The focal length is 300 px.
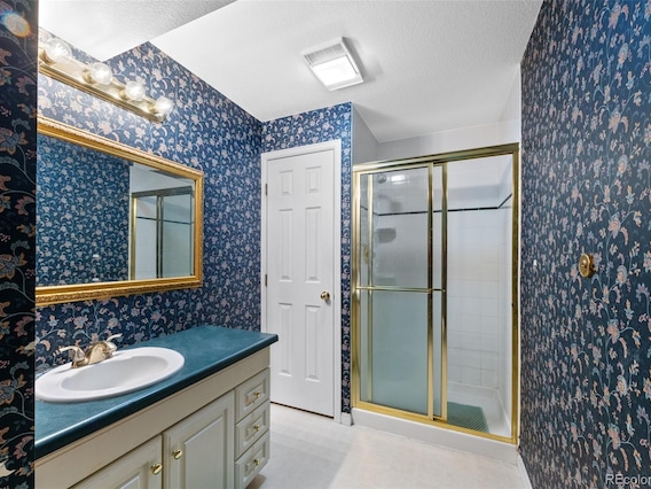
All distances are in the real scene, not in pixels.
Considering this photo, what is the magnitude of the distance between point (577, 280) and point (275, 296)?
2009 millimetres

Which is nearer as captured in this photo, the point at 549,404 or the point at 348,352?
the point at 549,404

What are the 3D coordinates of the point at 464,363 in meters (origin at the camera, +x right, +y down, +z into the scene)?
(1.25, 1.08, 2.76)

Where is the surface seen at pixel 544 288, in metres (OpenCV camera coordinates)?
(0.99, 0.20, 1.39)

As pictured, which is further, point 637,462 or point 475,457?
point 475,457

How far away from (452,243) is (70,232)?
2772 millimetres

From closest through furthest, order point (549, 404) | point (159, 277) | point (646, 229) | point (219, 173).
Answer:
point (646, 229) < point (549, 404) < point (159, 277) < point (219, 173)

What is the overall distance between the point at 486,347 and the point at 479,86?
2.12 meters

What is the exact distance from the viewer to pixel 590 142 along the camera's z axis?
0.94 m

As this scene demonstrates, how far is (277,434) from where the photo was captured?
6.95 feet

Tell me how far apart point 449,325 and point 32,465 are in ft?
9.45

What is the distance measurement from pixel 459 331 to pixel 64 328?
285 cm

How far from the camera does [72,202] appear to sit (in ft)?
4.24

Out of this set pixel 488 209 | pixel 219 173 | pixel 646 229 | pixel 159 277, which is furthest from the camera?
pixel 488 209

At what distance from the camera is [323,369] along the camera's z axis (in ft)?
7.77

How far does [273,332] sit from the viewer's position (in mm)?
2560

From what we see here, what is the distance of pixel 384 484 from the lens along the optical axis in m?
1.68

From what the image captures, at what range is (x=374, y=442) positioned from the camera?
2.07m

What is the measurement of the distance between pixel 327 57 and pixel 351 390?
230cm

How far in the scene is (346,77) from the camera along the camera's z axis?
6.43 feet

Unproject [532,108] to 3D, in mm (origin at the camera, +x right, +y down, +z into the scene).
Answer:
(1075, -709, 1604)

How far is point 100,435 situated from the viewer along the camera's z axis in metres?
0.88

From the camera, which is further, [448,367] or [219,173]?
[448,367]
